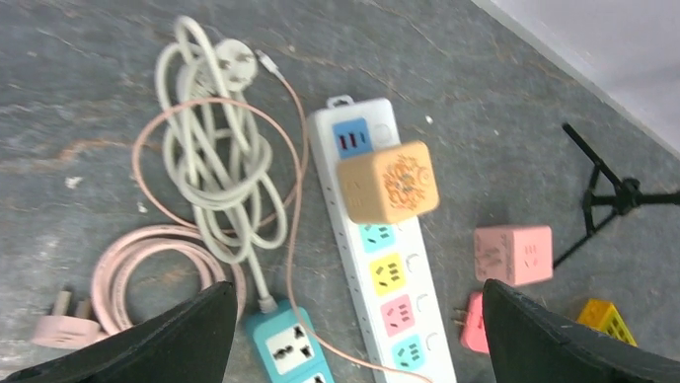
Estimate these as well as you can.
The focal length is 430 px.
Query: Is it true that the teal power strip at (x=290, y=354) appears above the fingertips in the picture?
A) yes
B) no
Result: B
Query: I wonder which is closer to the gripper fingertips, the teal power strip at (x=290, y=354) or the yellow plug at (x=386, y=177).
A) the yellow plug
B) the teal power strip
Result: A
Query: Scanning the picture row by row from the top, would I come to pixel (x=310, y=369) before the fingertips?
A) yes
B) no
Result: B
